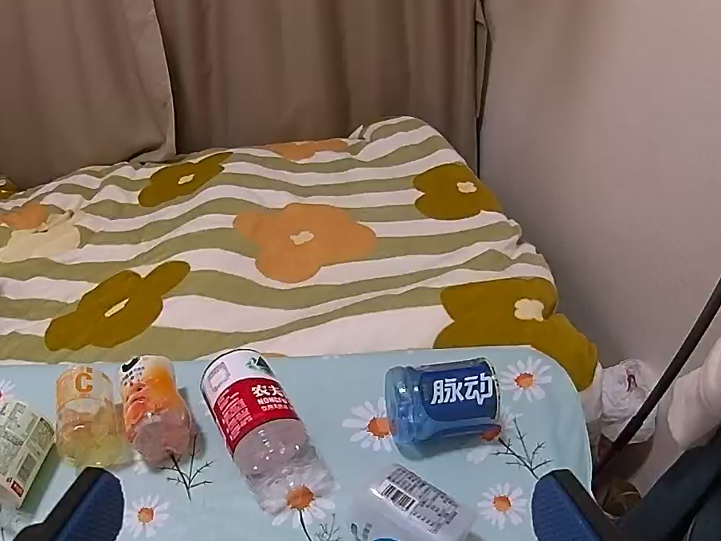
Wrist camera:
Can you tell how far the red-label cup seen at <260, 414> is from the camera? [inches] From the viewpoint of this photo, the red-label cup seen at <260, 414> is 14.4 in away.
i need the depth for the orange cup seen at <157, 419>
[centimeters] The orange cup seen at <157, 419> appears at a camera distance of 37.6 cm.
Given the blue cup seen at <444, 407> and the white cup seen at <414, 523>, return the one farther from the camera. Of the two, the blue cup seen at <444, 407> and the white cup seen at <414, 523>, the farther is the blue cup.
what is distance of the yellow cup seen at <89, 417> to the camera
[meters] The yellow cup seen at <89, 417> sits 0.381 m from the camera.
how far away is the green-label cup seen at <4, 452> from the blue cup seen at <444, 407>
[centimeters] The real-world distance between the blue cup seen at <444, 407> and the green-label cup seen at <4, 452> is approximately 37.2 cm.
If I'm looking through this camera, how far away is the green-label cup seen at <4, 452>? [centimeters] The distance between the lens and the green-label cup seen at <4, 452> is 34.8 cm.
